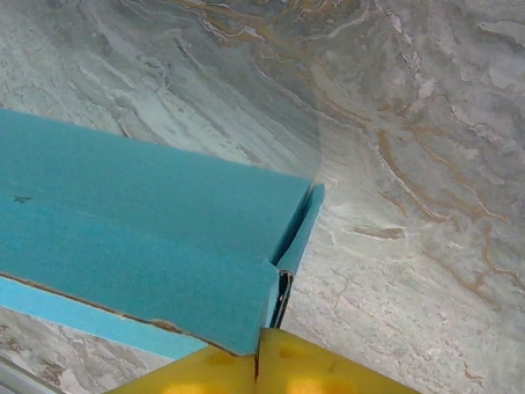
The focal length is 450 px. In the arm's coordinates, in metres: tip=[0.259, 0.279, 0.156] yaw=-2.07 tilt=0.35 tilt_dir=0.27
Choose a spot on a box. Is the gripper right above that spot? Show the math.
Box: at (194, 282)
Spot straight below the gripper: (322, 206)
Offset right in the picture ≈ -0.017 m
Offset up in the picture ≈ 0.010 m, after correcting for the viewing angle (in raw pixels, the point is below the landing spot)
Picture right, in the arm's axes = (cos(yaw), sin(yaw)) = (cos(-2.07), sin(-2.07)) = (-0.479, -0.878)
Picture up, in the arm's axes = (-sin(yaw), cos(yaw)) = (0.878, -0.479)
Move = offset right × picture right + offset up × picture up = -0.017 × (-0.479, -0.878) + 0.010 × (0.878, -0.479) = (0.017, 0.010) m
New position = tip + move = (0.259, 0.279) + (0.017, 0.010) = (0.276, 0.289) m
Distance to move = √(0.017² + 0.010²) = 0.01972 m
Lined up (within 0.02 m)? 0.01972 < 0.02, so yes
